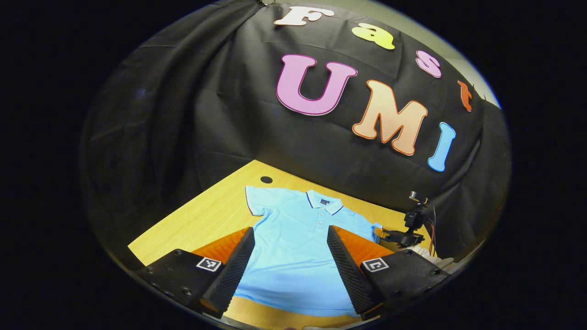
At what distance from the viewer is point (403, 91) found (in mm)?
419

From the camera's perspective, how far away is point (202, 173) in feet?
2.53

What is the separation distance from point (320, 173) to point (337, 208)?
0.20m

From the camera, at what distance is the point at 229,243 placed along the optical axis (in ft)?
0.34

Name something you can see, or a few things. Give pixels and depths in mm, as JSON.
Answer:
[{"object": "light blue polo shirt", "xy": [287, 206], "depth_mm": 503}, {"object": "wooden table", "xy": [215, 215], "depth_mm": 368}]

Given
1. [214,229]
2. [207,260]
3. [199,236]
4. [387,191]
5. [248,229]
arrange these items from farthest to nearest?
1. [387,191]
2. [214,229]
3. [199,236]
4. [248,229]
5. [207,260]

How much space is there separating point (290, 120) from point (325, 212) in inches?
17.89

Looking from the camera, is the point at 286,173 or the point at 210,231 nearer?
the point at 210,231

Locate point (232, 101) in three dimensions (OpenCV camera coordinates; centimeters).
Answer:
(-30.6, -37.9, 61.2)

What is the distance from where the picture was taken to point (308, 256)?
0.32 metres

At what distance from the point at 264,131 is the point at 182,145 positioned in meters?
0.49

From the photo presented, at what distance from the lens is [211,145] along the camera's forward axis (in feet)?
2.30

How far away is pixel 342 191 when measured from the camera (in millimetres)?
668

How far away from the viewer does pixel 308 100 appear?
55.0 cm

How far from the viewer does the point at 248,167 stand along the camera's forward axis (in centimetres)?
67.8

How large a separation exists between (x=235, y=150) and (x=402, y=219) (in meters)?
0.96

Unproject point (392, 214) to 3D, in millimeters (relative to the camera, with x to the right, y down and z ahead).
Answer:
(500, 265, 587)

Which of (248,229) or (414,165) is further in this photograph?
(414,165)
